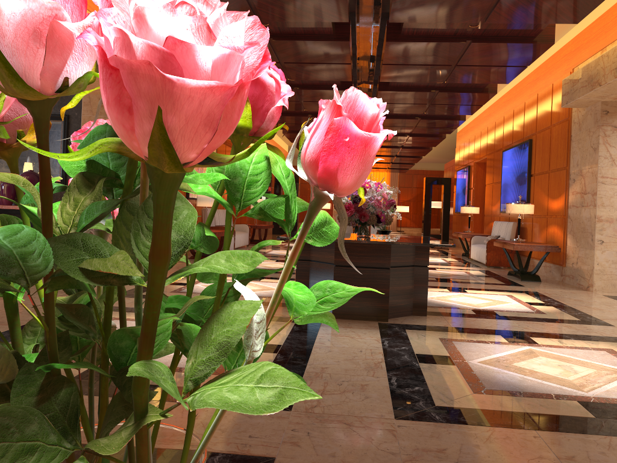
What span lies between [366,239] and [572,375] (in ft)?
6.81

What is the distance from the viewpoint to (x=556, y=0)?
218 inches

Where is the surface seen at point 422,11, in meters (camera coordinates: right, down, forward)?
(1.28, -2.23, 6.00)

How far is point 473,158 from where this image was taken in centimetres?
1597

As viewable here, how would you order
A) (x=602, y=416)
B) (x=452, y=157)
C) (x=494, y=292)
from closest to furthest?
(x=602, y=416), (x=494, y=292), (x=452, y=157)

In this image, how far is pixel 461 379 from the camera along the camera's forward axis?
326 cm

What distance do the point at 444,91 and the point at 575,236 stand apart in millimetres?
3444

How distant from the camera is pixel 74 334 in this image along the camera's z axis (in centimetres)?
36

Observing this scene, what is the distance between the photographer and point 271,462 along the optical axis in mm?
2091

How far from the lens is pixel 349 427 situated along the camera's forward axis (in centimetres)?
246

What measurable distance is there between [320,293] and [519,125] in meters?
12.1

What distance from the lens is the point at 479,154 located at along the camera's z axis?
15.1 meters

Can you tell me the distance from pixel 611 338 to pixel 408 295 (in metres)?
1.77

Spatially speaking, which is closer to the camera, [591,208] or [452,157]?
[591,208]

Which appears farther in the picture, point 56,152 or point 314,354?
point 56,152

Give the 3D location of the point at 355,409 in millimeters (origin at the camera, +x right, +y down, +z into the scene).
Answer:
(235, 1004, 2688)

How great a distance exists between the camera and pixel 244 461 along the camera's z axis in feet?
6.85

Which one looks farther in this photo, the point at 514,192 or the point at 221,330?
the point at 514,192

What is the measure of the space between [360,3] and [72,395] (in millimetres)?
8501

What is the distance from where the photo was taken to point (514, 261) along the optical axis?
11.5 meters

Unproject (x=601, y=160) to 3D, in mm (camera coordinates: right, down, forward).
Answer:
(4193, -707, 7638)

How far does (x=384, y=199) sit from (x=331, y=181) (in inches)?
206

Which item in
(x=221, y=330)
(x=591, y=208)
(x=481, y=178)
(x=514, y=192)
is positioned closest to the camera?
(x=221, y=330)
